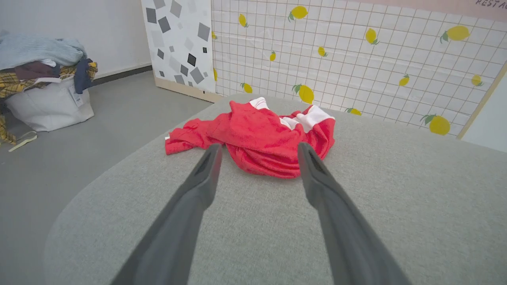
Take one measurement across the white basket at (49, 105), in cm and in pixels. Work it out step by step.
True span ≈ 26.4 cm
Edges: (41, 78), (56, 129)
Span in the image = √((56 − 41)² + (129 − 78)²) = 53 px
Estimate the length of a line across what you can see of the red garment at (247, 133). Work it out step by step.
True span ≈ 24.9 cm
Edges: (185, 124), (331, 147)
Span in the image = √((331 − 185)² + (147 − 124)²) = 148 px
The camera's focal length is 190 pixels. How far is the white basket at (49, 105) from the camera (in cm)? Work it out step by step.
Distance from the camera = focal length × true span ÷ span in the image = 190 × 26.4 ÷ 53 = 94.6 cm
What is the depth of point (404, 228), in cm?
21.2
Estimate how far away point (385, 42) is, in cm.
74.8
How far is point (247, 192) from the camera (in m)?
0.252
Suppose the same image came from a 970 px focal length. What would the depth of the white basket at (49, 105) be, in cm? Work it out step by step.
Distance from the camera = focal length × true span ÷ span in the image = 970 × 26.4 ÷ 53 = 483.2 cm
